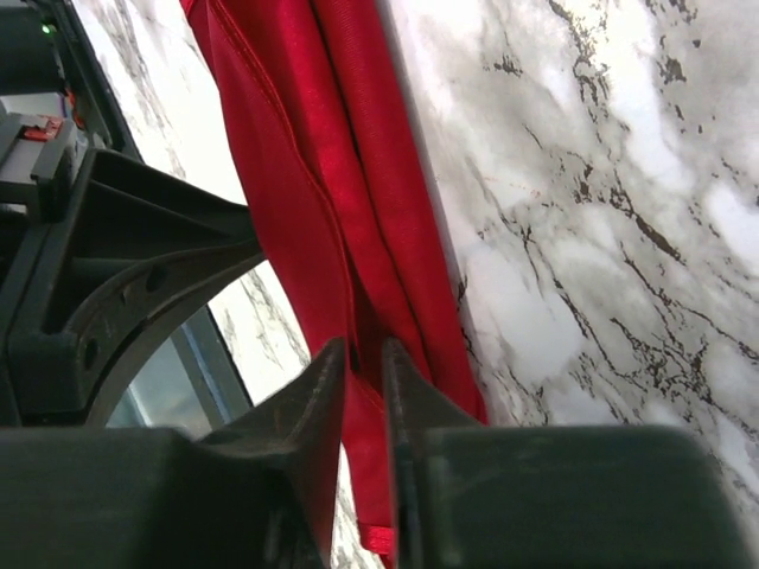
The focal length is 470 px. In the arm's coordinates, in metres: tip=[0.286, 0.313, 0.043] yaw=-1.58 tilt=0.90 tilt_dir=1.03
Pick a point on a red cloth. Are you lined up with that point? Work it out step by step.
Red cloth: at (314, 113)
Where the gripper would land if lowered straight down: (372, 343)
Gap right in the image ≈ -0.024 m
Gap up in the image ≈ 0.069 m
Image right, in the arm's axes = (cos(yaw), sin(yaw)) = (cos(-1.58), sin(-1.58)) = (-0.009, -1.000)
Image up, in the arm's axes = (-sin(yaw), cos(yaw)) = (1.000, -0.009)
Move = gap right * image right + gap up * image up = -0.024 * (-0.009, -1.000) + 0.069 * (1.000, -0.009) = (0.069, 0.023) m
New position = tip + move = (0.286, 0.313) + (0.069, 0.023) = (0.355, 0.336) m
Distance to move = sqrt(0.069^2 + 0.023^2) = 0.073 m
Lined up (within 0.02 m)? 0.073 >= 0.02, so no
